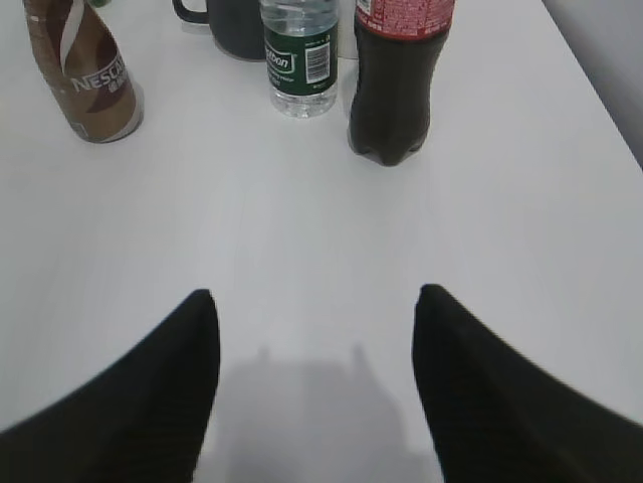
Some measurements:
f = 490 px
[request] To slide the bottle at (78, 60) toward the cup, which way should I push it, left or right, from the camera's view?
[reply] right
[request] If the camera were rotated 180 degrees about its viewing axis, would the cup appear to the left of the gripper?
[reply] no
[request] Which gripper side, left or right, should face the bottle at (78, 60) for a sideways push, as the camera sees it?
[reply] left
